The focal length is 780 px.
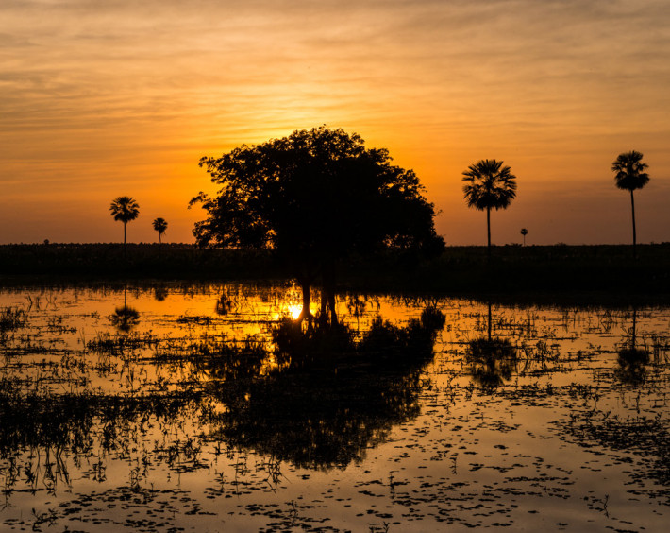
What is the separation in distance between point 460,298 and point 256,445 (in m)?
45.2

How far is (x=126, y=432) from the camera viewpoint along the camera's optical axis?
15.7 metres

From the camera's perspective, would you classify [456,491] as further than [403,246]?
No

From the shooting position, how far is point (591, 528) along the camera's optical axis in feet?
34.2

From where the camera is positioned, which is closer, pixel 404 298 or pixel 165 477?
pixel 165 477

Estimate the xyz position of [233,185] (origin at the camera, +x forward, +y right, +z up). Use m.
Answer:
(48.12, -6.26, 4.98)

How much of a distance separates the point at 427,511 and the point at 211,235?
39.0m

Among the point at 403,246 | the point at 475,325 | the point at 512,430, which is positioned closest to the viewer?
the point at 512,430

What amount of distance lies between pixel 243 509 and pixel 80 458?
420cm

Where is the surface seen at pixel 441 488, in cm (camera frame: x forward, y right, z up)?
(1220, 166, -346)

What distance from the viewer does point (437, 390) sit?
20.4m

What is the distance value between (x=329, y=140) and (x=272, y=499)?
126 ft

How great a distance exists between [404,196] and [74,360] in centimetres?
3014

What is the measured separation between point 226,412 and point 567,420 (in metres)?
7.50

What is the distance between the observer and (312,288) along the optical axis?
7062cm

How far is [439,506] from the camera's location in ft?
37.3

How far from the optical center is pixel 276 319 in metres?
41.6

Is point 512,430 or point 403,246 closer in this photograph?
point 512,430

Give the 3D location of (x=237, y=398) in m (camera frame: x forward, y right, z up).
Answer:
(19.33, -2.42, -3.26)

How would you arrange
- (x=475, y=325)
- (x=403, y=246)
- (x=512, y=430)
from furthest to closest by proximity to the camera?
(x=403, y=246) → (x=475, y=325) → (x=512, y=430)

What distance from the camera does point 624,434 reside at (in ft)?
50.5

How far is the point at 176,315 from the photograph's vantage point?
43.3 m

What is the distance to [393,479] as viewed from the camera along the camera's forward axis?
1264cm
